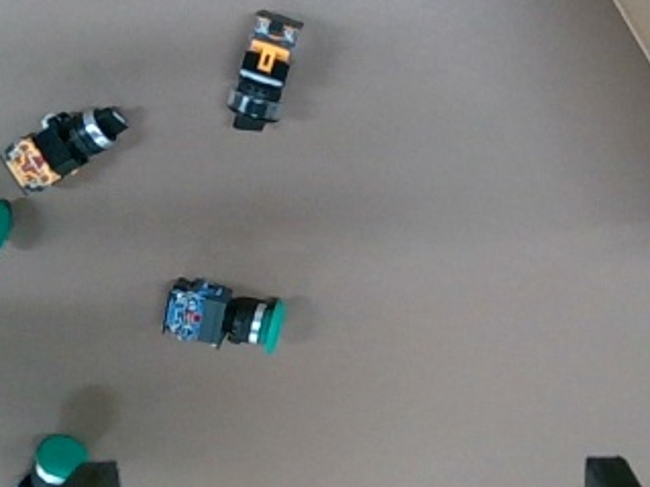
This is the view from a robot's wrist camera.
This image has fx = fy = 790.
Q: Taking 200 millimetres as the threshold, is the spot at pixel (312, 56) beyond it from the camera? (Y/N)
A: Y
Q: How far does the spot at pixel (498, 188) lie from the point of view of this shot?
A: ~540 millimetres
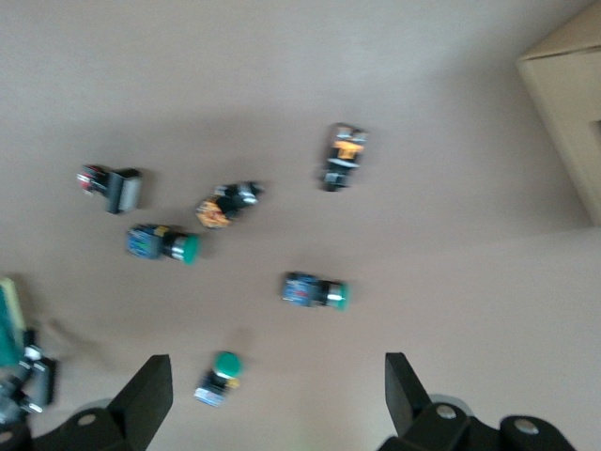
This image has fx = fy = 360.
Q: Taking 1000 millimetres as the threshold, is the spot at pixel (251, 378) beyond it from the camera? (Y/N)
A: N
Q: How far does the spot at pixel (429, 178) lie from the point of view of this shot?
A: ~434 millimetres
